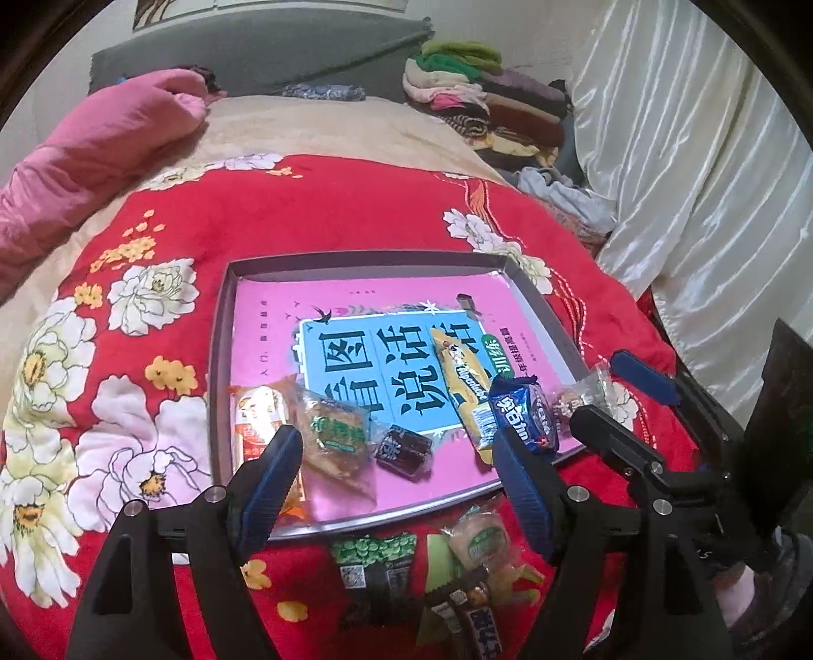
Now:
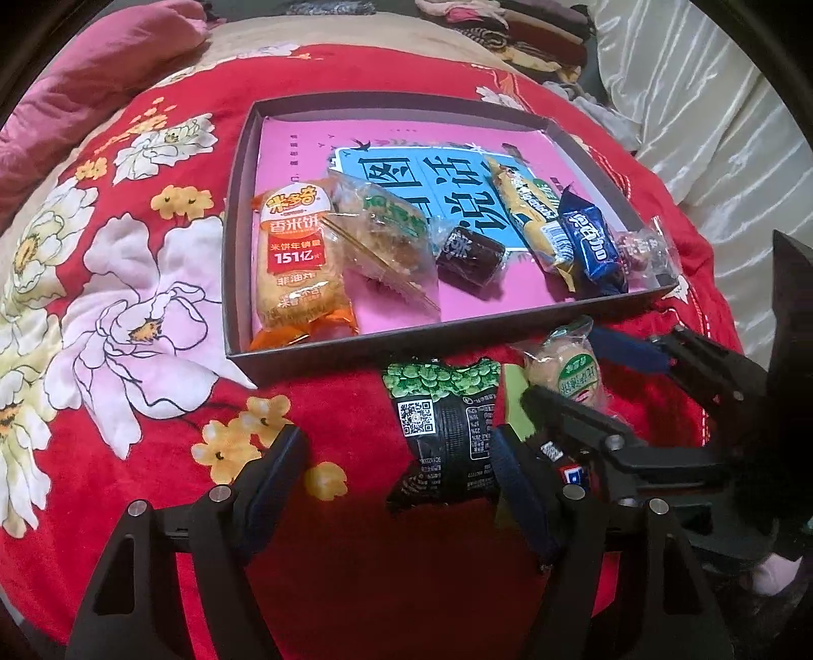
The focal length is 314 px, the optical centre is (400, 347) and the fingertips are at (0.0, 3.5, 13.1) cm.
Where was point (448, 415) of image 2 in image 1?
[374, 576]
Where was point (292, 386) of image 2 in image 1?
[266, 552]
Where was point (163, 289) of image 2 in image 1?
[162, 447]
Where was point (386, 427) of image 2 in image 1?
[332, 580]
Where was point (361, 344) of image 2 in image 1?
[311, 533]
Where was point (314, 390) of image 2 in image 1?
[281, 556]
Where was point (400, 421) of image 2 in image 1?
[341, 578]
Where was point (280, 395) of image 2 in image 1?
[258, 559]
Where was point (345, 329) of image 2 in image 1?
[301, 522]
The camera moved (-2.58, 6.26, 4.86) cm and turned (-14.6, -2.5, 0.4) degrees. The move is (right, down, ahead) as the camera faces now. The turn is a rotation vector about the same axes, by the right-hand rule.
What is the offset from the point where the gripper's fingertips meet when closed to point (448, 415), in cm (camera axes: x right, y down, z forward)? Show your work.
Same point in image 1: (374, 576)
Lens distortion: too large to triangulate
Depth by eye ≈ 11.6 cm
Right of the camera = (x − centre x) × depth / focal length = (448 − 400) × 11.6 / 314 = 1.8 cm
Down from the camera = (y − centre y) × depth / focal length = (415 − 347) × 11.6 / 314 = 2.5 cm
From the fingertips = (right, down, depth) − fingertips = (1.8, 2.5, 11.6) − (0.0, 3.5, 13.1) = (1.8, -1.0, -1.5) cm
Between the fingers? maybe
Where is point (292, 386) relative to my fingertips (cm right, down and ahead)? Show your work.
Same point in image 1: (266, 552)
Lens distortion: too large to triangulate
Depth by eye ≈ 11.8 cm
Right of the camera = (x − centre x) × depth / focal length = (292 − 400) × 11.8 / 314 = -4.1 cm
Down from the camera = (y − centre y) × depth / focal length = (386 − 347) × 11.8 / 314 = 1.5 cm
From the fingertips = (right, down, depth) − fingertips = (-4.1, 1.5, 11.8) − (0.0, 3.5, 13.1) = (-4.1, -2.0, -1.3) cm
Between the fingers? no
